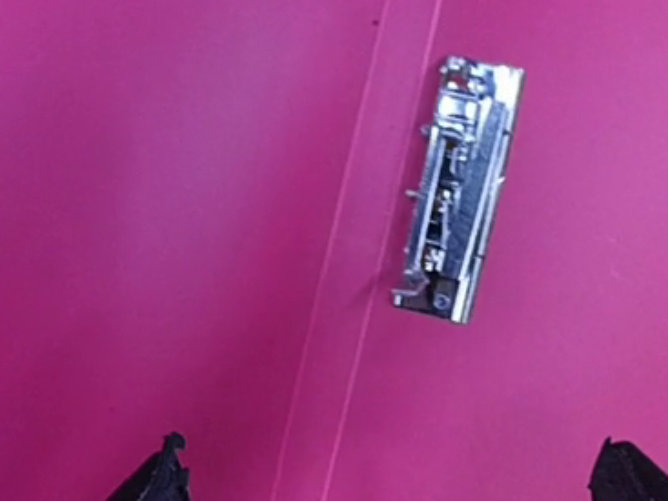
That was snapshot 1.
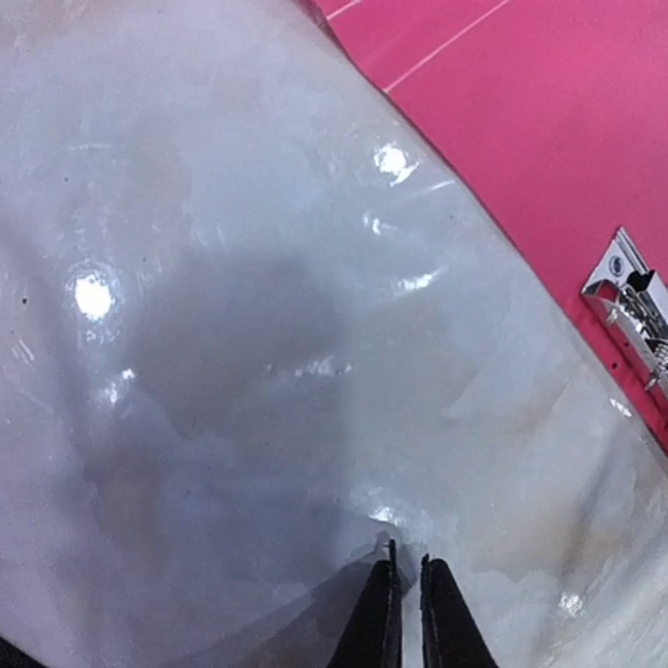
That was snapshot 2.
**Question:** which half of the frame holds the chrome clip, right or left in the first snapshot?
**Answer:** right

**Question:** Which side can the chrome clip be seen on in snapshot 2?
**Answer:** right

